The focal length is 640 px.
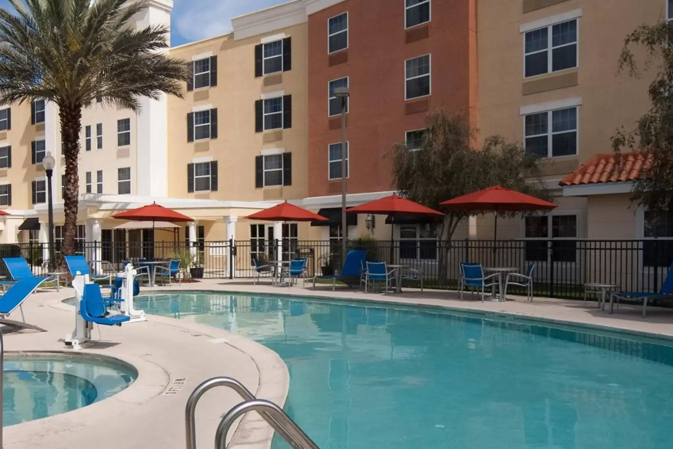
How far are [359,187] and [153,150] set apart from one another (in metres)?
13.1

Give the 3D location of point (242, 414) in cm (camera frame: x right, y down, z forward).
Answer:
(-43, 87, 286)

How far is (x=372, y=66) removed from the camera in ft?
88.7

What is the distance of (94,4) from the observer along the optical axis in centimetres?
2056

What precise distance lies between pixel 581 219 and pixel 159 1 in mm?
24574

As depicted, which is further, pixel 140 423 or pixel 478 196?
pixel 478 196

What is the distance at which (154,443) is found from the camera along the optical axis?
4710mm

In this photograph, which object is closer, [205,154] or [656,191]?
[656,191]

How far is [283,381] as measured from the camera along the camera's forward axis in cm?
682

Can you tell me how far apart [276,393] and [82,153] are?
34608 millimetres

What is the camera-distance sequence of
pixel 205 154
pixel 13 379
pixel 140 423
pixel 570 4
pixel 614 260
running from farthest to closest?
pixel 205 154 > pixel 570 4 > pixel 614 260 > pixel 13 379 > pixel 140 423

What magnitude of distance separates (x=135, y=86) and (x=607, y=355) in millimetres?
17359

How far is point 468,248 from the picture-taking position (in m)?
20.9

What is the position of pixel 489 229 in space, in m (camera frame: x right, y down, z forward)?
(5.54, 0.19, 23.74)

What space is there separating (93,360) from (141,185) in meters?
27.0

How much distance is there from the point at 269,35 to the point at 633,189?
19930 mm

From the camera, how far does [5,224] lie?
37352 millimetres

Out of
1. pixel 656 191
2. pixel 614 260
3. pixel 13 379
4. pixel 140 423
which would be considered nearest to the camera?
pixel 140 423

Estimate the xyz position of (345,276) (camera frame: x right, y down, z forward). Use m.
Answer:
(0.27, 1.59, 19.42)

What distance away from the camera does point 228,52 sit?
32683 mm

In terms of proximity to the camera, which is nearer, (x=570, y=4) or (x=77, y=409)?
(x=77, y=409)

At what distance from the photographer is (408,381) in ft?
26.0

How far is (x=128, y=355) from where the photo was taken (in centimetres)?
800
